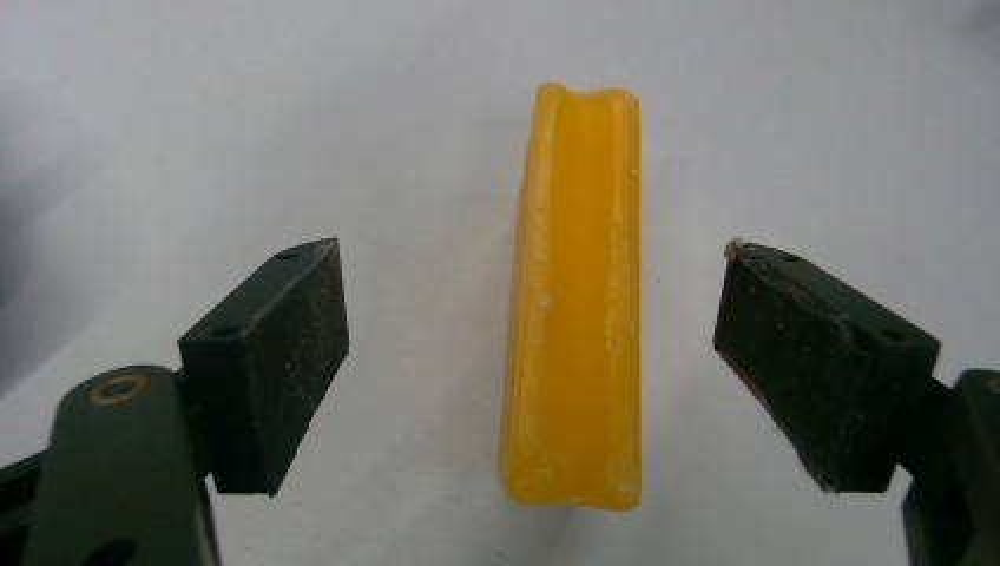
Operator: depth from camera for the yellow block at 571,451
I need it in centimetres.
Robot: 11.2 cm
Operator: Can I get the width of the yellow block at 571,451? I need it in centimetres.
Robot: 3.0 cm
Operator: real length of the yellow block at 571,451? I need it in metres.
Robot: 0.103 m
